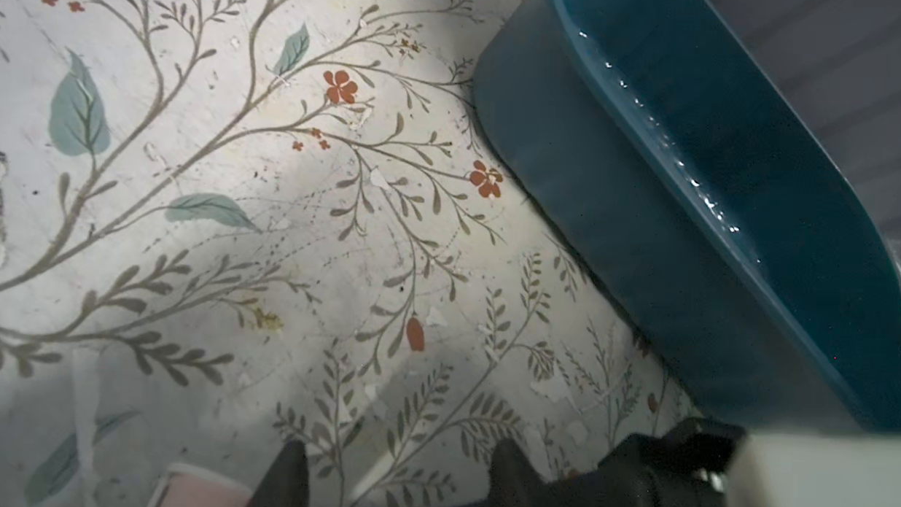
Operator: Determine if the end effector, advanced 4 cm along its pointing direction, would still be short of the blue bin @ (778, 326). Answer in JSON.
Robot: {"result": true}
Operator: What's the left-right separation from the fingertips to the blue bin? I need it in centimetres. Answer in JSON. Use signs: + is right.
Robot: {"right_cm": 13.7}
